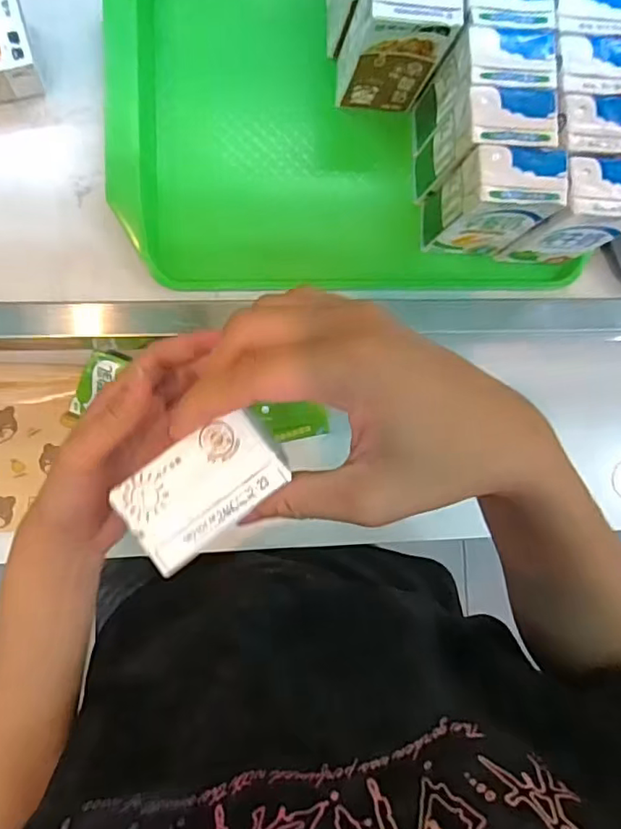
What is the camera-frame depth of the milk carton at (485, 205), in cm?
44.6
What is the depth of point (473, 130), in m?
0.43
